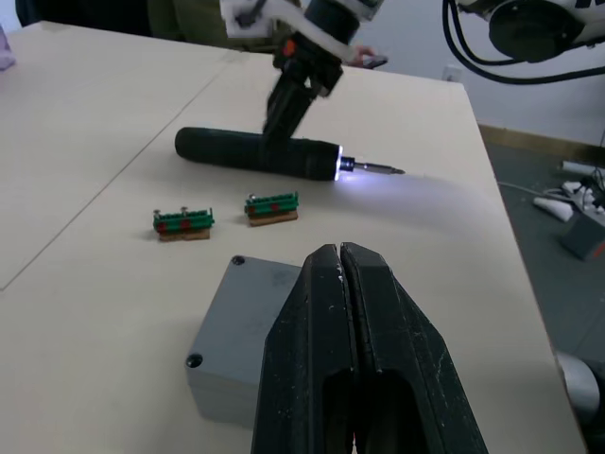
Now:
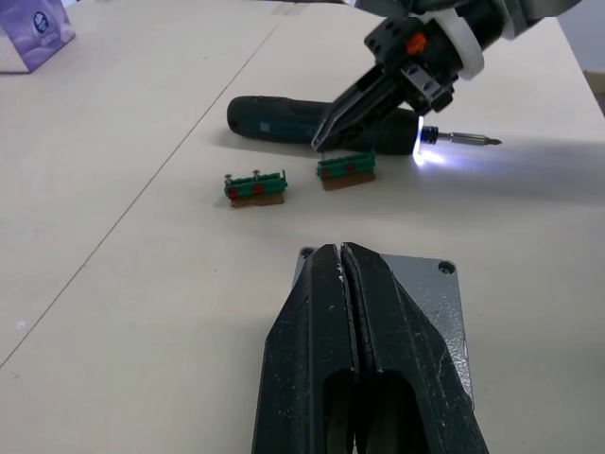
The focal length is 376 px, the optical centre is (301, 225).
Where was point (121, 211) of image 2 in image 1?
[46, 241]
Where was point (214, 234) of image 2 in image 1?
[139, 265]
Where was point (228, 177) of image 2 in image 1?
[157, 212]
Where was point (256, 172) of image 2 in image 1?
[184, 209]
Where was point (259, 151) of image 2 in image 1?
[192, 188]
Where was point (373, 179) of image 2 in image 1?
[296, 217]
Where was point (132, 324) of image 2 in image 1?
[46, 354]
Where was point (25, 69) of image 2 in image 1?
out of view
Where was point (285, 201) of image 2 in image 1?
[210, 237]
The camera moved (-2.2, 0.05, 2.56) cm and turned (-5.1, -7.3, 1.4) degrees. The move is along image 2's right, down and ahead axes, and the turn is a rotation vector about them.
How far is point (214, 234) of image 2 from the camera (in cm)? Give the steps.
In image 1: (139, 265)
Lens distortion: small
Without the rotation = (139, 265) rotated by (5.1, 7.3, -1.4) degrees = (194, 233)
Shift in x = 194 - 214 = -20 px
Pixels from centre = 194 - 301 = -107 px
Depth = (focal length * move right - pixels from centre * move ahead) / shift = (376 * (-2.2) - (-107) * 2.56) / (-20) = (-827.2 - (-273.92)) / (-20) = -553.28 / (-20) = 27.7 cm
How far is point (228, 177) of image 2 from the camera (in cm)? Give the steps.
In image 1: (157, 212)
Lens distortion: small
Without the rotation = (157, 212) rotated by (5.1, 7.3, -1.4) degrees = (208, 182)
Shift in x = 208 - 228 = -20 px
Pixels from centre = 208 - 301 = -93 px
Depth = (focal length * move right - pixels from centre * move ahead) / shift = (376 * (-2.2) - (-93) * 2.56) / (-20) = (-827.2 - (-238.08)) / (-20) = -589.12 / (-20) = 29.5 cm
